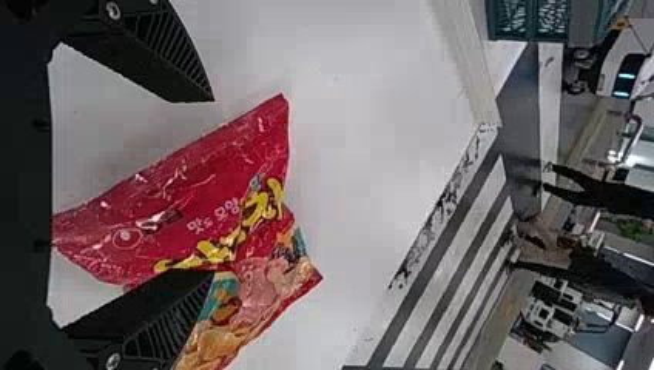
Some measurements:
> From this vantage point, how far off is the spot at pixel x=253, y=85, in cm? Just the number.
30.3
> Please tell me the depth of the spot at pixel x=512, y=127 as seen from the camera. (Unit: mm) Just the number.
3193
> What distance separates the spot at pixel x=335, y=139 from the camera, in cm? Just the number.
40.2
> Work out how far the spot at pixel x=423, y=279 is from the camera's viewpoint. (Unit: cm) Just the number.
288.8
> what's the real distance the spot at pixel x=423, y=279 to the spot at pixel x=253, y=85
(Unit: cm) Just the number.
287.5
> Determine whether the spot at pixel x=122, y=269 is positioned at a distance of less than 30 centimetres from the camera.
yes
